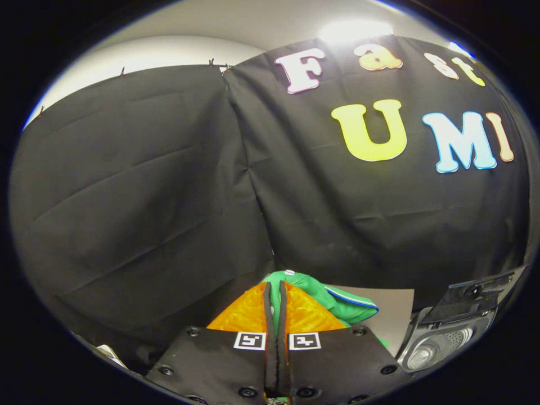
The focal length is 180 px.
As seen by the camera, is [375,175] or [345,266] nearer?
[375,175]

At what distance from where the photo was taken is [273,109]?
817mm

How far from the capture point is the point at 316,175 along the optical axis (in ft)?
2.74

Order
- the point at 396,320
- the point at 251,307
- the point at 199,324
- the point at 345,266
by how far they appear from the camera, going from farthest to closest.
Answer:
the point at 345,266 → the point at 199,324 → the point at 396,320 → the point at 251,307

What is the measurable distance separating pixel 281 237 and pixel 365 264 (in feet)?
1.60

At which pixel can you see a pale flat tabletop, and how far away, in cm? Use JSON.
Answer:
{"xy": [395, 320], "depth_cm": 20.3}

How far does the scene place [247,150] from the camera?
89.6 cm

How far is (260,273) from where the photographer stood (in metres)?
0.92

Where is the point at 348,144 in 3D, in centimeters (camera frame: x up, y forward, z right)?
(30.2, 73.8, 34.8)

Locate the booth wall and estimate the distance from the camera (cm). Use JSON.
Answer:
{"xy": [151, 197], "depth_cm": 59.4}

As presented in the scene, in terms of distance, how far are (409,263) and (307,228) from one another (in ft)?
1.93

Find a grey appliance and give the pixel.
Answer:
[446, 332]

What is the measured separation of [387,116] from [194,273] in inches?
45.82

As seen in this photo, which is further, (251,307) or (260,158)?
(260,158)

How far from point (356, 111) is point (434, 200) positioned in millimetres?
577

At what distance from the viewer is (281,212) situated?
3.043 feet

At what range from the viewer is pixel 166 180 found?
2.097 ft

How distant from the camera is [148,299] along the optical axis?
0.53 meters

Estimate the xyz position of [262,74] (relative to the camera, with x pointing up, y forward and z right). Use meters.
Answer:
(0.802, 0.768, -0.050)

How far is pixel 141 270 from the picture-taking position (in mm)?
539
